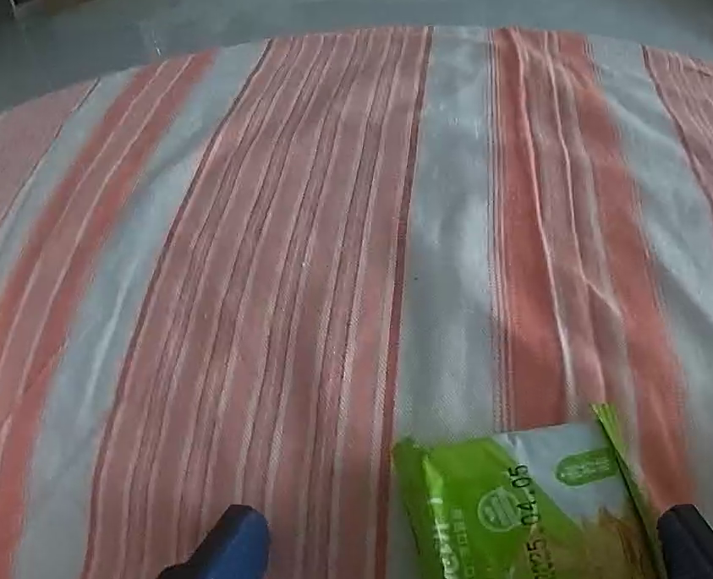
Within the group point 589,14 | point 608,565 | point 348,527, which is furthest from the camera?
point 589,14

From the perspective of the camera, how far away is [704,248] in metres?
0.148

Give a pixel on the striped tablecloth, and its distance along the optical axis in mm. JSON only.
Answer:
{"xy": [285, 295], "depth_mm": 155}

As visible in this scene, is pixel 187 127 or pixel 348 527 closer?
pixel 348 527

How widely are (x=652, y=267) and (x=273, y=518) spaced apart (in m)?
0.133

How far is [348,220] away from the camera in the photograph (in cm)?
16.9

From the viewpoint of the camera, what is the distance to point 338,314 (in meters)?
0.149

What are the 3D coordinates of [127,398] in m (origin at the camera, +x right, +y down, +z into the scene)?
(-0.069, 0.029, 0.143)

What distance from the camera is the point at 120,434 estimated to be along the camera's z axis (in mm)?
137

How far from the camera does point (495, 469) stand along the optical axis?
0.353ft

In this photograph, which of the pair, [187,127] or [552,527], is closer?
[552,527]

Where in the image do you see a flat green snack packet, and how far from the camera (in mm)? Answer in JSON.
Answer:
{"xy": [530, 565], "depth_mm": 93}

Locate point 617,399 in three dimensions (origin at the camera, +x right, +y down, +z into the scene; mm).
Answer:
(68, 28, 123)

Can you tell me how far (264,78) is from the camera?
0.754 ft

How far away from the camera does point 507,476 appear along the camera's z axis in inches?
4.18

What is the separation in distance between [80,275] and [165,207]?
0.133 feet

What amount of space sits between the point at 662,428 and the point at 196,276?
146mm

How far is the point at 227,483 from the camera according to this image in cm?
12.4

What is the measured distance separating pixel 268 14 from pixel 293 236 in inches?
62.60
